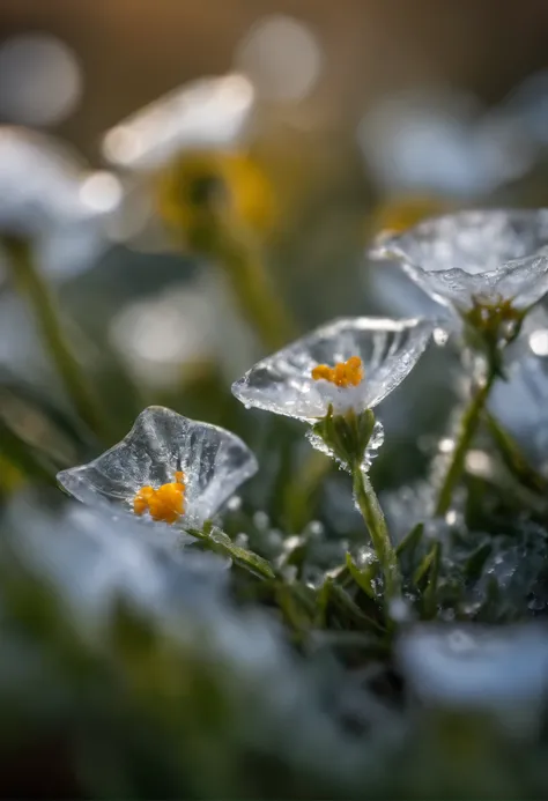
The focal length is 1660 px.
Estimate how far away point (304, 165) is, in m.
0.302
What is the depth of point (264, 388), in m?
0.151
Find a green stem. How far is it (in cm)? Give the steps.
Position in the image: (242, 273)
Endpoints: (202, 209), (286, 343)
Size in the image = sqrt((286 - 202)**2 + (343 - 209)**2) = 158 px
Actual size ~ 2.0 cm
Distance from the camera = focal length * actual size / size in the image = 1660 * 2.0 / 158 = 21.0 cm
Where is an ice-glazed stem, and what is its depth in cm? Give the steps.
Position in the image: (464, 442)
Endpoints: (437, 514), (493, 364)
Size in the image = sqrt((493 - 437)**2 + (514 - 364)**2) = 160 px
Actual size ~ 1.6 cm
Distance from the camera = focal length * actual size / size in the image = 1660 * 1.6 / 160 = 16.6 cm
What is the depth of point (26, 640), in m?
0.134
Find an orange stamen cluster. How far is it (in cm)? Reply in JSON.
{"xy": [162, 499], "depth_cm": 14.8}
